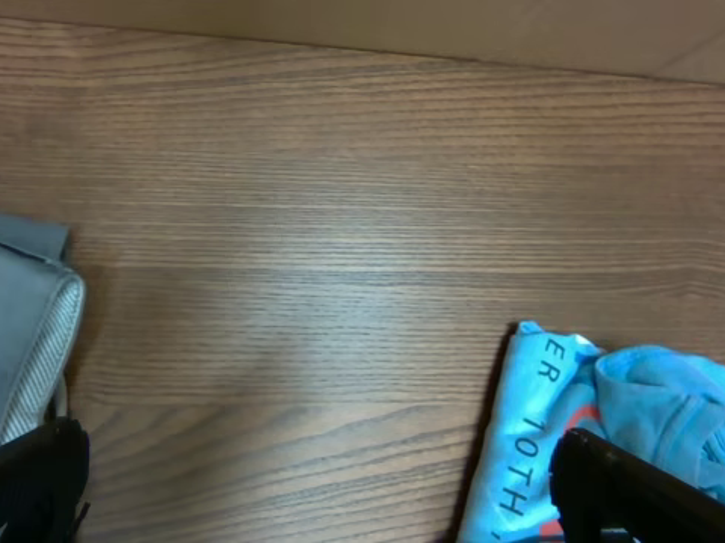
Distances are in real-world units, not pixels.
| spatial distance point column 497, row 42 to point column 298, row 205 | 181 mm |
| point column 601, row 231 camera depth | 389 mm |
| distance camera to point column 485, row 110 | 379 mm |
